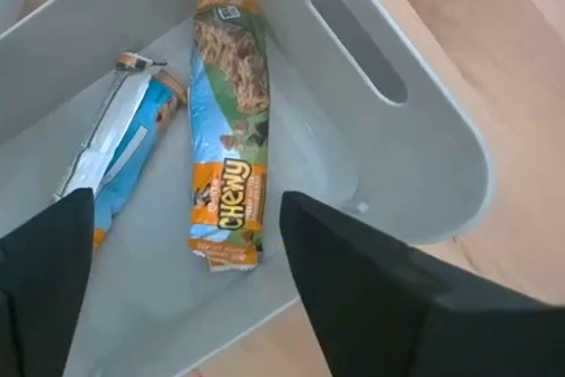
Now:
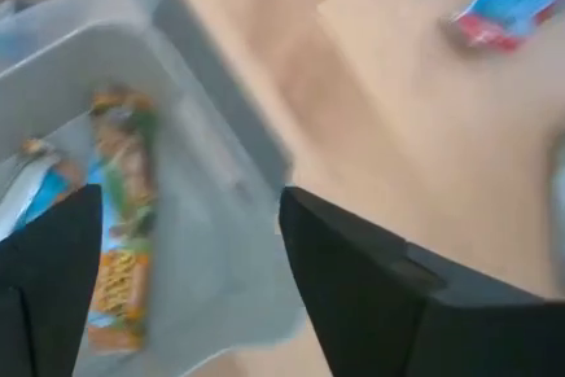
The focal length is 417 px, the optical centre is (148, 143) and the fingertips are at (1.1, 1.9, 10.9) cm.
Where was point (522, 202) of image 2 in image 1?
out of view
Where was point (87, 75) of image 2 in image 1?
out of view
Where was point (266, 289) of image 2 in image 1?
[398, 194]
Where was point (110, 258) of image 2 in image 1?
[222, 170]
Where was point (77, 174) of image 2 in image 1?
[178, 87]
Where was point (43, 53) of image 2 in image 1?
out of view
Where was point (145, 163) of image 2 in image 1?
[256, 69]
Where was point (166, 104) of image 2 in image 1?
[274, 5]
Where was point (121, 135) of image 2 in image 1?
[227, 39]
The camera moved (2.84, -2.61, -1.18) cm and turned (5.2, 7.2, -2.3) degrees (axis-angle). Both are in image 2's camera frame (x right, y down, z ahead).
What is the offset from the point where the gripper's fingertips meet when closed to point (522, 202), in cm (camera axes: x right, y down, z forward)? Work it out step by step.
Same point in image 1: out of view, so can't triangulate
Depth by eye ≈ 23.4 cm
Right of the camera ≈ 21.4 cm
Down from the camera ≈ 3.4 cm
Offset = (right, down, depth) - fingertips = (21.4, 3.4, 23.4) - (1.1, 1.9, 10.9) = (20.3, 1.5, 12.5) cm
Between the fingers? no
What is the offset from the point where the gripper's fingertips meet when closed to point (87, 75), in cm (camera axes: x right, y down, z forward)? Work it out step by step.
Same point in image 1: out of view, so can't triangulate
Depth by eye ≈ 20.2 cm
Right of the camera = (x - centre x) × depth / focal length = (87 - 148) × 20.2 / 417 = -3.0 cm
Down from the camera = (y - centre y) × depth / focal length = (75 - 143) × 20.2 / 417 = -3.3 cm
Offset = (right, down, depth) - fingertips = (-3.0, -3.3, 20.2) - (1.1, 1.9, 10.9) = (-4.1, -5.2, 9.3) cm
Between the fingers? no
